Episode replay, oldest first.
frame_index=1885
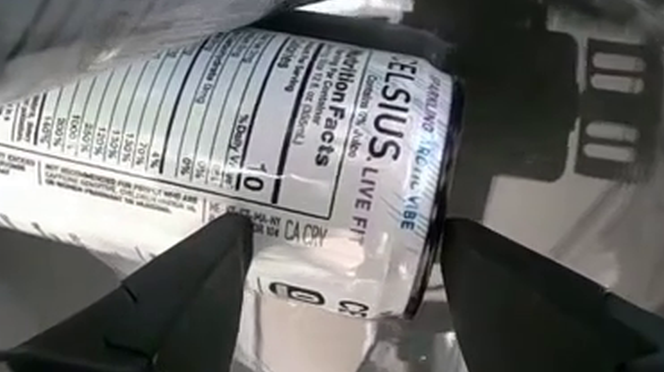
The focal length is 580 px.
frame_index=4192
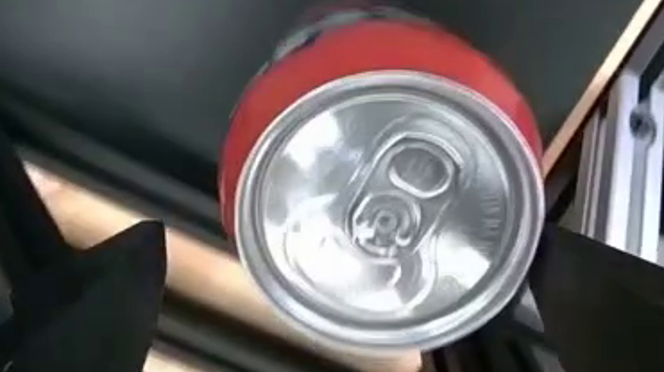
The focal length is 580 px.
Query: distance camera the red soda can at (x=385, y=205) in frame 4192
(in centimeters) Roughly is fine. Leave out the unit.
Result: 10
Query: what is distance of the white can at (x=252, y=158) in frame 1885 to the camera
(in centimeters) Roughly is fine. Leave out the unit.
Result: 10
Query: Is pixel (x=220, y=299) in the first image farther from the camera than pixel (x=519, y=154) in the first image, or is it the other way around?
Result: pixel (x=519, y=154) in the first image
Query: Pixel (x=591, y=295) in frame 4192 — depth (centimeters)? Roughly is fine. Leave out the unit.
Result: 9
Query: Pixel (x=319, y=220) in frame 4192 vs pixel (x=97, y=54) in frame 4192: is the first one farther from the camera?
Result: No.
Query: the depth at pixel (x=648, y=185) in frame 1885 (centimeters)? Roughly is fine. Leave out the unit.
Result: 15
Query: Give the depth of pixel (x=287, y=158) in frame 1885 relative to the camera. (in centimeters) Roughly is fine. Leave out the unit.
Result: 10
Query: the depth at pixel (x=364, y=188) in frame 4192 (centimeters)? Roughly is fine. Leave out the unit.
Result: 10
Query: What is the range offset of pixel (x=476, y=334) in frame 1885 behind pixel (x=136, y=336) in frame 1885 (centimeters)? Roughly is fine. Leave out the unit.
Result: 3
